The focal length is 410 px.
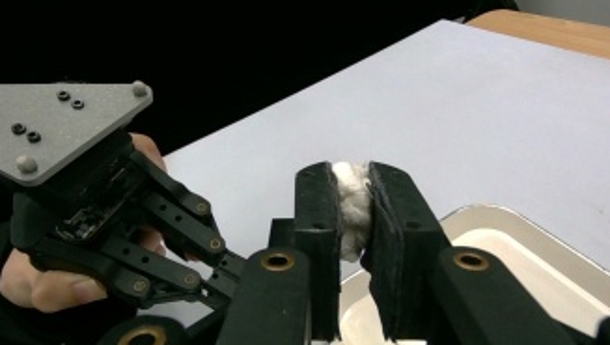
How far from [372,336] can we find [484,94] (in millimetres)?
286

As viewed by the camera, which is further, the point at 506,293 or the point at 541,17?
the point at 541,17

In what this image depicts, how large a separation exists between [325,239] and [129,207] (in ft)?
0.503

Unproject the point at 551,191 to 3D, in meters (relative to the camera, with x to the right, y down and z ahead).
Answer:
(0.182, 0.014, 0.294)

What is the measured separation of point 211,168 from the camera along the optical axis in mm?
474

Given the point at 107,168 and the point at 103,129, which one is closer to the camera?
the point at 103,129

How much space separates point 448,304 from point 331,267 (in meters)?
0.024

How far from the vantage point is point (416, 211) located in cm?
8.1

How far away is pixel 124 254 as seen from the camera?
7.45 inches

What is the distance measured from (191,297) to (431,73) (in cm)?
40.0

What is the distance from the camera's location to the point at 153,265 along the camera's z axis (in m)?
0.189

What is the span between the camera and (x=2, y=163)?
0.145 metres

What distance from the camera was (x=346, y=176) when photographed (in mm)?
104

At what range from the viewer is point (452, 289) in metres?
0.063

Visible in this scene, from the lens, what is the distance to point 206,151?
0.511m

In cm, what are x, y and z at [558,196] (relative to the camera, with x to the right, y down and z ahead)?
(18.4, 1.8, 28.9)

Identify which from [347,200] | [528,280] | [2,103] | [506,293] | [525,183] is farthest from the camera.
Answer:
[525,183]

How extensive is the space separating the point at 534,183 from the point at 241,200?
26.1 centimetres

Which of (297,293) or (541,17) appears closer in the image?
(297,293)

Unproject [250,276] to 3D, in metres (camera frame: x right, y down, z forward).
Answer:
(-0.009, 0.017, 0.067)

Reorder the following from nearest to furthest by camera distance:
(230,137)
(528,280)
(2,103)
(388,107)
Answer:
(2,103) → (528,280) → (388,107) → (230,137)

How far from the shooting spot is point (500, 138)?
355 mm

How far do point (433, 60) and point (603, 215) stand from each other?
0.981ft
